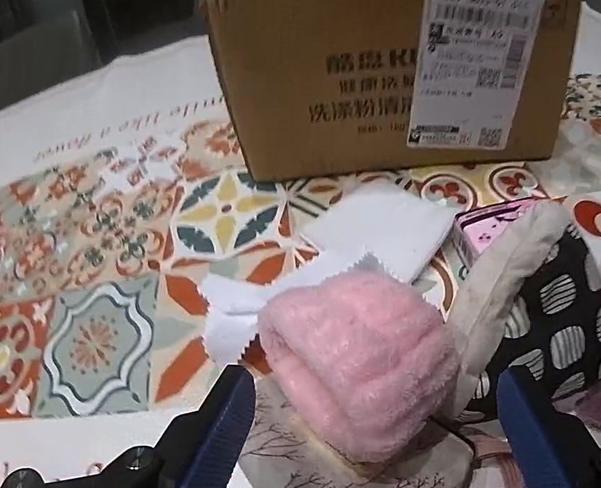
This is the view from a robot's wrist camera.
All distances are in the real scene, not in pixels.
### How far is point x=95, y=465 from point x=67, y=56? No need to be exact.
69 centimetres

### Point x=171, y=5 — depth? No need to be exact.
288 centimetres

### Depth reading at point x=95, y=465? No need to be exact.
20 centimetres

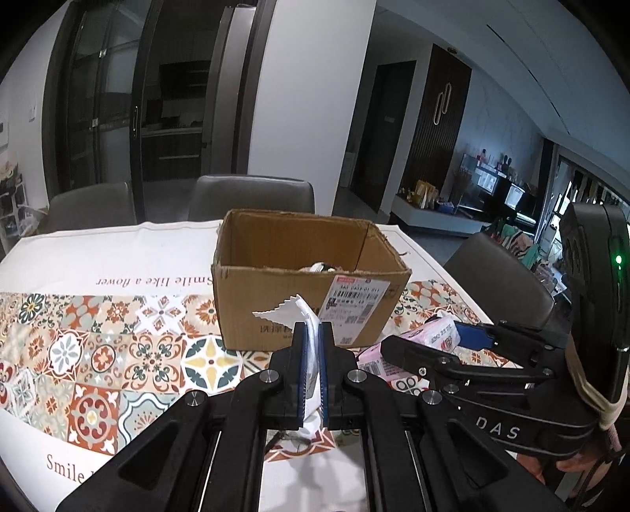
### How far is point x=402, y=273 from point x=241, y=271? No need to be exact.
18 centimetres

### Point x=418, y=108 — depth? No need to be exact.
198 centimetres

### Depth reading at point x=241, y=271? No need to be exact.
23 centimetres

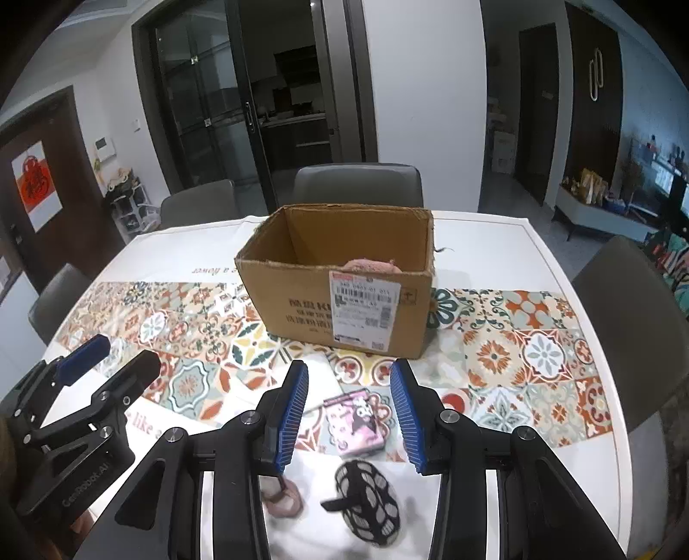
### How far is point x=123, y=242 from point x=174, y=409? No need to be exact.
222 centimetres

### Point x=412, y=389 — depth? No need to be exact.
10 centimetres

### Depth reading at point x=494, y=427? No need to be exact.
26 centimetres

